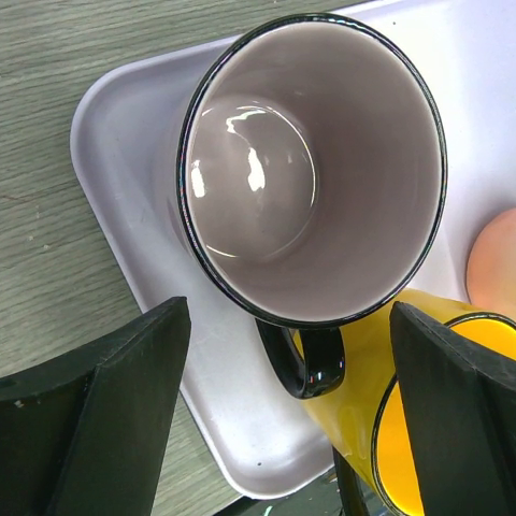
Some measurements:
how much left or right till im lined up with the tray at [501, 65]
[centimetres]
right 12.8

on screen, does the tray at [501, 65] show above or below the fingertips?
above

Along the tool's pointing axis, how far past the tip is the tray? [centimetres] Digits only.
17.3

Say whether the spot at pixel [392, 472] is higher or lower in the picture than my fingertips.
lower

